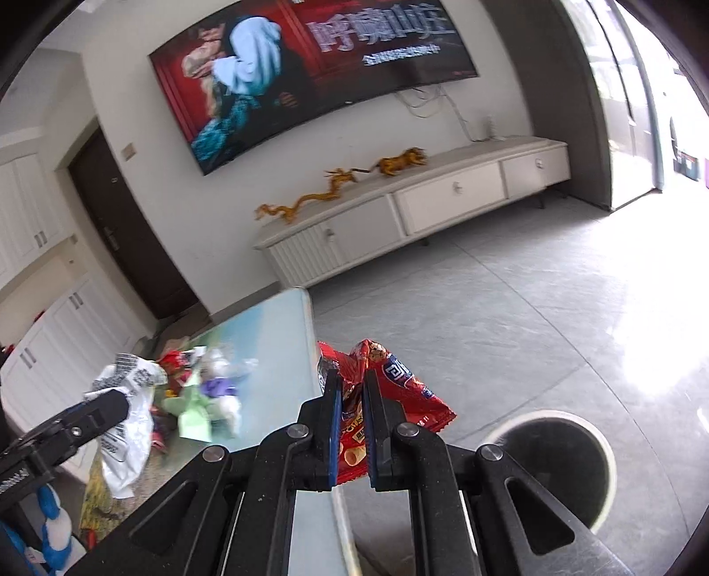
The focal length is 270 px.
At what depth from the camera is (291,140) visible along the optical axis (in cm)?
112.2

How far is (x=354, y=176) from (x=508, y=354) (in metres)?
1.039

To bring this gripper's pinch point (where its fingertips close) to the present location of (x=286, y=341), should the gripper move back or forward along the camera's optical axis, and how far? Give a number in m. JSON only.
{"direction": "forward", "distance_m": 0.239}

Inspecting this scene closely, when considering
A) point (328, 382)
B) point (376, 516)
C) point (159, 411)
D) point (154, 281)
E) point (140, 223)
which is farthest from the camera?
point (154, 281)

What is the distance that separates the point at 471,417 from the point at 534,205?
1.390 m

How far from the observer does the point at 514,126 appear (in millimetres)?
1207

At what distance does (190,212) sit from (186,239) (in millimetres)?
169

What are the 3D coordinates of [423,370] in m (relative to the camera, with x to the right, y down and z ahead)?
(0.224, 0.190, 0.801)

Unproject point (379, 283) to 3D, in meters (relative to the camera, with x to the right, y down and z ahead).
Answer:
(0.139, -0.118, 1.269)

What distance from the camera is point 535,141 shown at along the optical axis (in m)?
1.052

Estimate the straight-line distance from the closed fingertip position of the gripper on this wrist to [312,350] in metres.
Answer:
0.214

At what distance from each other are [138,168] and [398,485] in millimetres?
1754

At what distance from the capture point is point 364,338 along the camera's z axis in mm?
1023

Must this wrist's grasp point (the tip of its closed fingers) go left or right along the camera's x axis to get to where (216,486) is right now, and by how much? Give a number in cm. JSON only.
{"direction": "left", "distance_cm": 3.5}

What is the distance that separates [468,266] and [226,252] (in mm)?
1256

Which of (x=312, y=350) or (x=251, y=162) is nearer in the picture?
(x=312, y=350)

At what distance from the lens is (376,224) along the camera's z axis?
116.2 centimetres

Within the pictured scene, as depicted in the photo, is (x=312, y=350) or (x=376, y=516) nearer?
(x=312, y=350)

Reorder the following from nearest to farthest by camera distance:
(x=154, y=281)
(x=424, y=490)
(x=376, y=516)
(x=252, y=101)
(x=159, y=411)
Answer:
(x=424, y=490) < (x=159, y=411) < (x=376, y=516) < (x=252, y=101) < (x=154, y=281)

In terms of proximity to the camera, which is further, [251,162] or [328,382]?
[251,162]

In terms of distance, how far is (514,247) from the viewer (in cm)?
107.8

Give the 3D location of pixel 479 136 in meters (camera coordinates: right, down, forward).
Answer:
(0.759, -1.008, 1.232)

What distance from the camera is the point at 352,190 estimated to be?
3.901ft

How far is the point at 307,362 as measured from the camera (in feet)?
1.055

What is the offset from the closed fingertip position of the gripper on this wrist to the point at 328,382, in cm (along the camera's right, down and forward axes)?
(-1.0, -0.7, -2.1)

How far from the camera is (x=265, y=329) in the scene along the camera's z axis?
0.418 metres

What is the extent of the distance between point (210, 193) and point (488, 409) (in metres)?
1.507
